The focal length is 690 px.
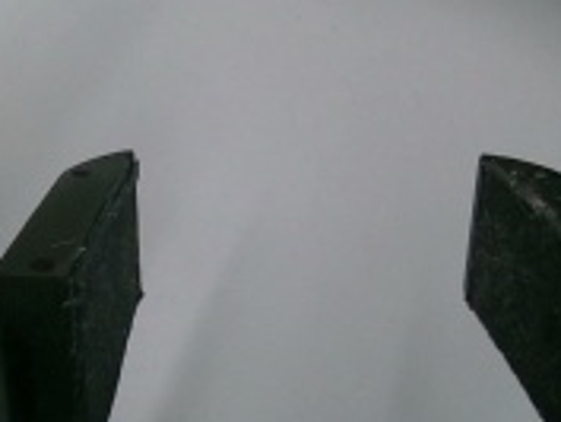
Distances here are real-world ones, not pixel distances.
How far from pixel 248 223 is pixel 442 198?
6.9 centimetres

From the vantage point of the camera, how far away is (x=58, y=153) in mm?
198

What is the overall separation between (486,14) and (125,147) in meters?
0.159

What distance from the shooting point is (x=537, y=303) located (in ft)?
0.289

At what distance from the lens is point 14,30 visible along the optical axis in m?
0.212

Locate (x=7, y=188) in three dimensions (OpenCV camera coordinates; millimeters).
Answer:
(-77, -6, 190)

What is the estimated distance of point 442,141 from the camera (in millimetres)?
243

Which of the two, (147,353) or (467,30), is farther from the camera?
(467,30)

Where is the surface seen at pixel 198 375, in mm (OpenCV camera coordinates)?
(-22, 44, 184)

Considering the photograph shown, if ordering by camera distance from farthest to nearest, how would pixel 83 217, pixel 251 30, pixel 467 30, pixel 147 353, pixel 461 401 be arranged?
pixel 467 30
pixel 251 30
pixel 461 401
pixel 147 353
pixel 83 217

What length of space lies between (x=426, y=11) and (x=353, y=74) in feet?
0.161

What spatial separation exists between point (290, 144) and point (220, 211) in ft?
0.114

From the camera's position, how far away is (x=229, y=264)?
20.0cm

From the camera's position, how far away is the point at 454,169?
0.786ft

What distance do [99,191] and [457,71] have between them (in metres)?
0.197

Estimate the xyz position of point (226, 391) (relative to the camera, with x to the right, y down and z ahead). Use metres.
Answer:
(-0.015, 0.048, 0.185)

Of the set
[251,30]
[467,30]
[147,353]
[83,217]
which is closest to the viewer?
[83,217]

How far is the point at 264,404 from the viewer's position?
0.612 feet

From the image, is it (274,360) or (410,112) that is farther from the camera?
(410,112)

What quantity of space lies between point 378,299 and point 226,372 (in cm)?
5.3

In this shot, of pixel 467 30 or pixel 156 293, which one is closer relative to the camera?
pixel 156 293

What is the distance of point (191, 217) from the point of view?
0.664ft

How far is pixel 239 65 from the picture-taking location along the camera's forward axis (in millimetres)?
231
